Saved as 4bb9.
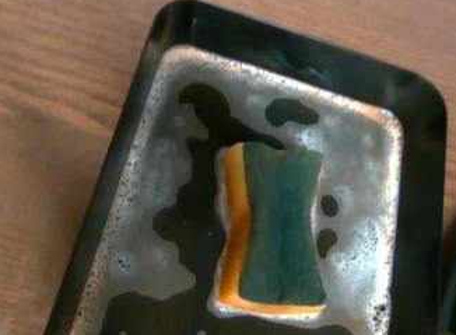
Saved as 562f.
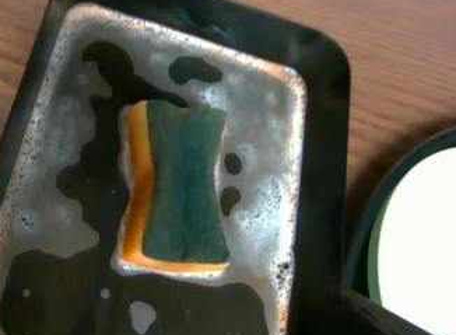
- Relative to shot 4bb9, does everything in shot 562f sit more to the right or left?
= left
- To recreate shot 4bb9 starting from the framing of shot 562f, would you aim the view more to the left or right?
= left
